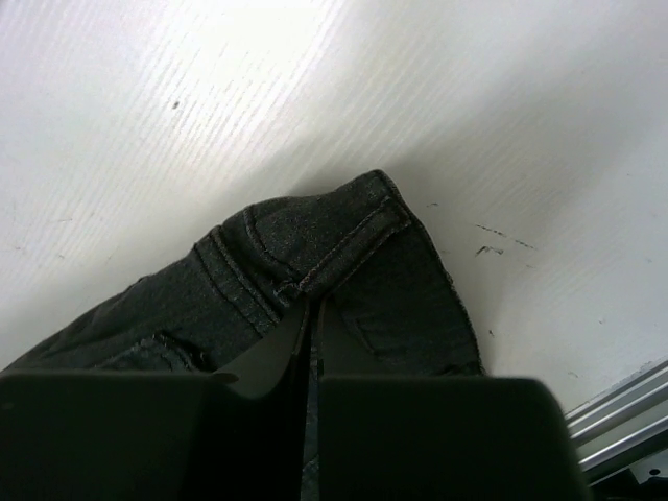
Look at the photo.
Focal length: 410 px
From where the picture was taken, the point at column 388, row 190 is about 16.2 centimeters away.
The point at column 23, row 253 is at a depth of 24.8 centimeters.
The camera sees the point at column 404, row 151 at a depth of 19.9 centimeters.
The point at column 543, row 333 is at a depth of 23.8 centimeters.
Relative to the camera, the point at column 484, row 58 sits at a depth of 17.7 centimeters.
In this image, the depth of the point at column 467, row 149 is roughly 19.6 centimeters.
